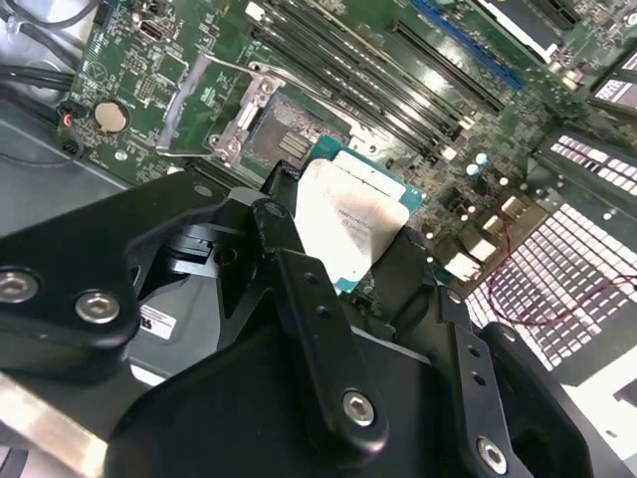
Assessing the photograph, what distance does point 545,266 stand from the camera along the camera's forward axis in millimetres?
244

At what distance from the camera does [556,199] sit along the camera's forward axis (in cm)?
26.3

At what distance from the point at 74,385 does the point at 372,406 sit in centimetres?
4.7

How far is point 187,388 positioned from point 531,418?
83mm

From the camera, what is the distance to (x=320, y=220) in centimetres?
14.9

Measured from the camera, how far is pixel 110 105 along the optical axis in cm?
25.8

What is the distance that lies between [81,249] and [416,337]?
88 millimetres

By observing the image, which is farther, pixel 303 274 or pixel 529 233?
pixel 529 233

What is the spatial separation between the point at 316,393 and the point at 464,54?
0.821 feet

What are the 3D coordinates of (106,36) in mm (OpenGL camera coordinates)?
(-132, 125, -244)

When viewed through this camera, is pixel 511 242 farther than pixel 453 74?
Yes

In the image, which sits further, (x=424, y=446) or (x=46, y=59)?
(x=46, y=59)

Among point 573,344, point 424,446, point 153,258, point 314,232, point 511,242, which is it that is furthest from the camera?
point 511,242

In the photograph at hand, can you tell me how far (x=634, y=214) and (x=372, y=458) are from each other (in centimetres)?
19.9

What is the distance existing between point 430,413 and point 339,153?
3.50 inches

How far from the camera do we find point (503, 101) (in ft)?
0.862

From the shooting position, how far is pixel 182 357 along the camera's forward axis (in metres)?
0.199

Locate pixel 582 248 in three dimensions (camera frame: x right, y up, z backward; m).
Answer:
(0.154, -0.007, -0.227)

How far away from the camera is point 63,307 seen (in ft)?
0.198

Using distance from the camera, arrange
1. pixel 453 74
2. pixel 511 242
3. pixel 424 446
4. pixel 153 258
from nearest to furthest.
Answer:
1. pixel 424 446
2. pixel 153 258
3. pixel 453 74
4. pixel 511 242

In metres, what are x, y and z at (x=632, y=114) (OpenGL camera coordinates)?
(0.177, 0.068, -0.218)

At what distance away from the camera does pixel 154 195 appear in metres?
0.096

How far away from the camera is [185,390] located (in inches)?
2.46
